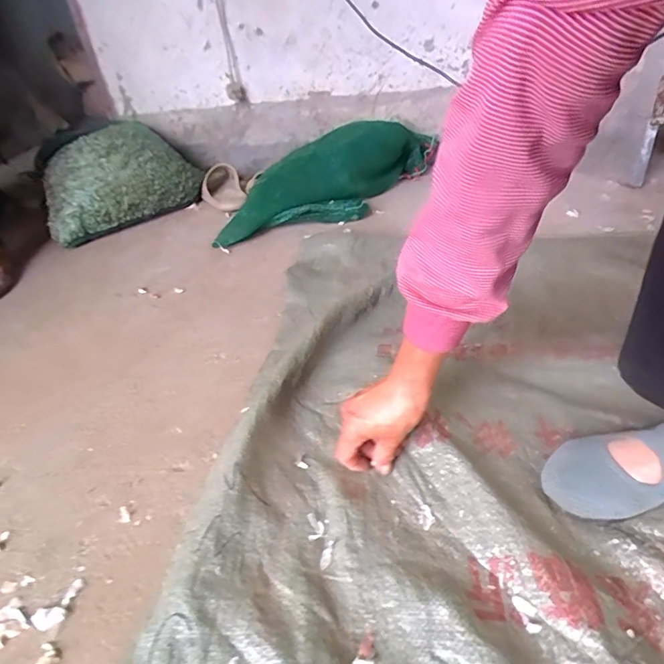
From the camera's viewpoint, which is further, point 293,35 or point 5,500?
point 293,35

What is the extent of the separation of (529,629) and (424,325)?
0.887ft

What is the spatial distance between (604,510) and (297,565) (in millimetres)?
303

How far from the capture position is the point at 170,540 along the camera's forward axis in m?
0.467

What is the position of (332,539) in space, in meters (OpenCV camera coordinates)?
(0.000, 0.210, 0.450)

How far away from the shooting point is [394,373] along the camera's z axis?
17.83 inches

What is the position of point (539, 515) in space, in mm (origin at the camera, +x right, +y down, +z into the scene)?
(212, 188, 455)

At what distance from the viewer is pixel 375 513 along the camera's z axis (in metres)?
0.468

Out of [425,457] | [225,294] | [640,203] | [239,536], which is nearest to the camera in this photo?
[239,536]

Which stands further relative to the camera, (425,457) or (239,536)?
(425,457)

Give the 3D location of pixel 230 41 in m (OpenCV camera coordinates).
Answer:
(-0.286, -0.819, 1.254)

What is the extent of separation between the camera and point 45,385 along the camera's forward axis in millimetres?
685

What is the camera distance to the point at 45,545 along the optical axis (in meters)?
0.475

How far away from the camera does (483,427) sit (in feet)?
1.810

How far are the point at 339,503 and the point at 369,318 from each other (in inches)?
13.17

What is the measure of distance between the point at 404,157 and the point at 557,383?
879 mm

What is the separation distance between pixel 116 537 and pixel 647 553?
1.738 feet

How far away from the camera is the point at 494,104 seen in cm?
24.6

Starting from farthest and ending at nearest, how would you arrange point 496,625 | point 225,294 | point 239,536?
point 225,294 > point 239,536 > point 496,625

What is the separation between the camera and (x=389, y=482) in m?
0.499

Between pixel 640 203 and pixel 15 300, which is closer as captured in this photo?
pixel 15 300

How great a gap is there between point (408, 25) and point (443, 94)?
0.212 m

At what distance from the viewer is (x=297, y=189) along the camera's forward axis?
1.096 meters
